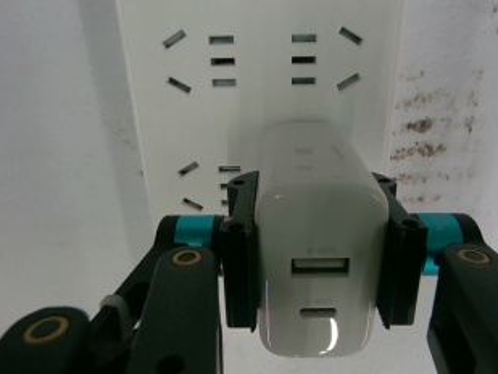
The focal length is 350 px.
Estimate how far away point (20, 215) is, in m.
0.16
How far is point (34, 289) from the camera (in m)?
0.17
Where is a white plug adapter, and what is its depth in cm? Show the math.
Pixel: (321, 200)
Endpoints: (258, 240), (384, 240)
Size in pixels = 384 - 258 = 126 px
True size ≈ 2.9 cm
Depth = focal length × true size / size in pixels = 350 × 2.9 / 126 = 8.1 cm
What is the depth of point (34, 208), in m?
0.16
